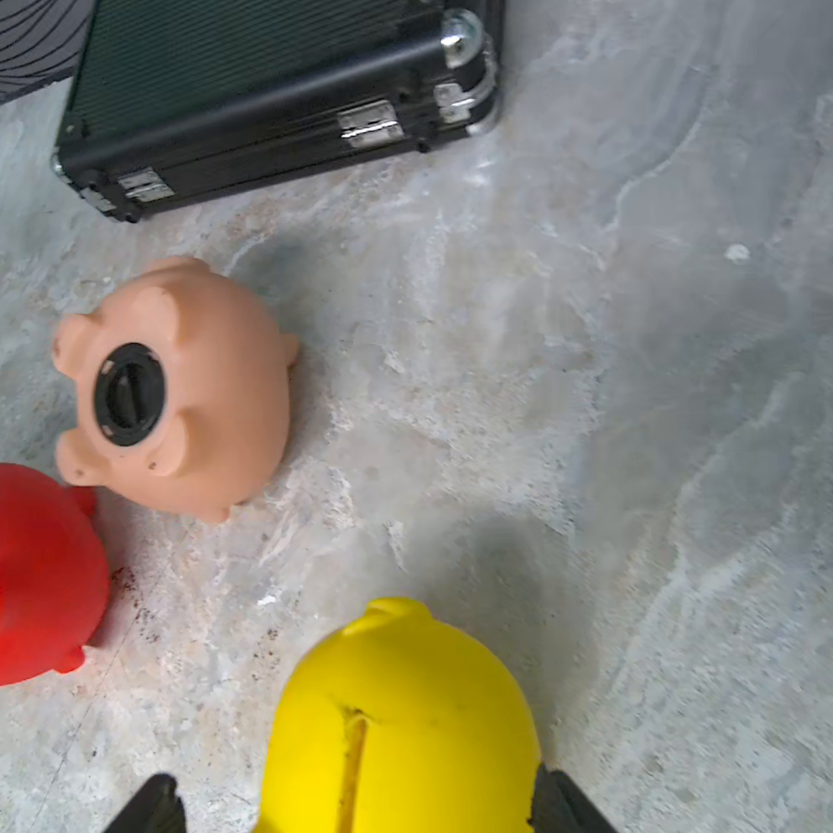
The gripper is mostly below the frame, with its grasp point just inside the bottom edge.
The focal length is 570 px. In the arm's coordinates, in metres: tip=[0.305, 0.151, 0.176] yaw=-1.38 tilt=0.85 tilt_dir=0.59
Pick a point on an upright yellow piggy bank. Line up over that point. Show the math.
Upright yellow piggy bank: at (404, 682)
Spot straight below the gripper: (460, 747)
Offset right in the picture ~ -0.016 m
Offset up in the picture ~ 0.017 m
Picture right, in the arm's axes = (cos(yaw), sin(yaw)) = (cos(-1.38), sin(-1.38)) = (0.190, -0.982)
Picture up, in the arm's axes = (-sin(yaw), cos(yaw)) = (0.982, 0.190)
Move = offset right * picture right + offset up * picture up = -0.016 * (0.190, -0.982) + 0.017 * (0.982, 0.190) = (0.014, 0.019) m
New position = tip + move = (0.305, 0.151) + (0.014, 0.019) = (0.319, 0.170) m
Distance to move = sqrt(0.014**2 + 0.019**2) = 0.024 m
Lined up to begin with (within 0.02 m)? 0.024 >= 0.02, so no
